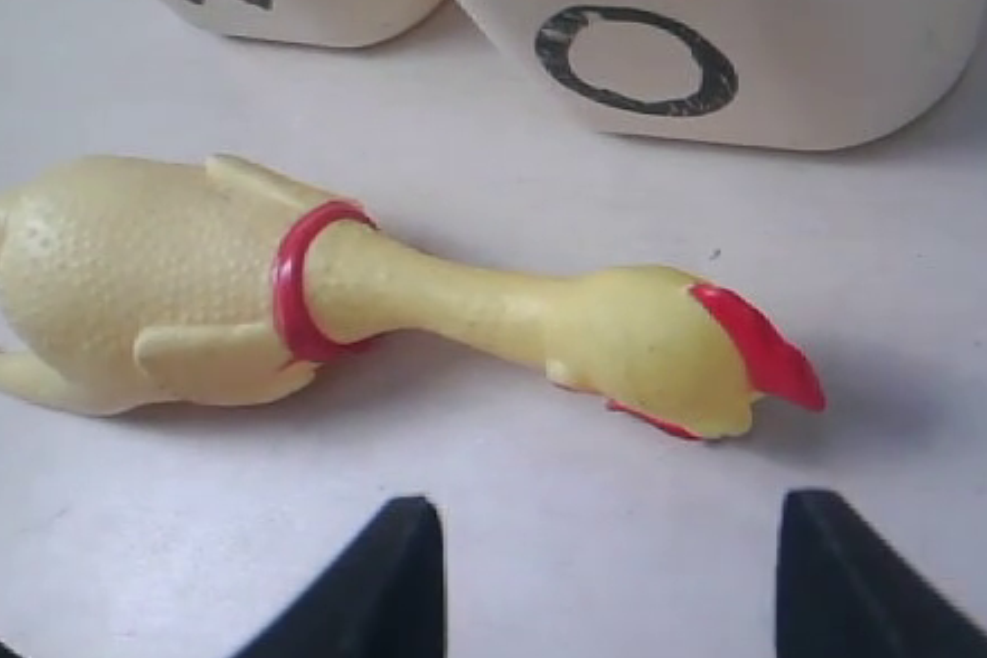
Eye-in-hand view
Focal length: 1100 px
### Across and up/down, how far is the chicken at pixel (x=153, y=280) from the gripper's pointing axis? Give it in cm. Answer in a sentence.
The alignment correction needed for the chicken at pixel (x=153, y=280) in gripper coordinates is 13.8 centimetres left and 4.9 centimetres down.

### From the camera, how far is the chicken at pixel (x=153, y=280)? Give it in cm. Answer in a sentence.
The chicken at pixel (x=153, y=280) has a depth from the camera of 34.3 centimetres.

